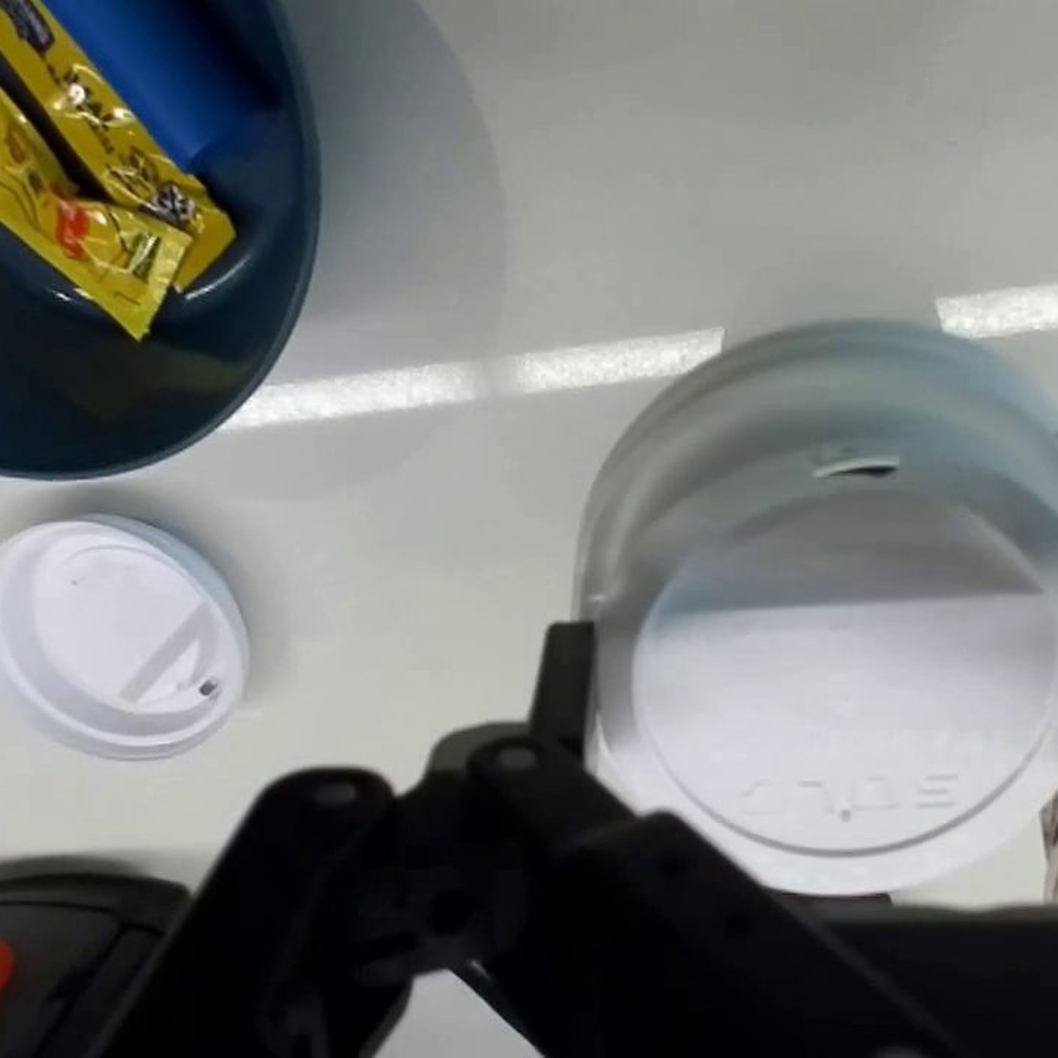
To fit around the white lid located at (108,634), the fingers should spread 93 mm.
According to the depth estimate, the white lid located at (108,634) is 382 mm from the camera.
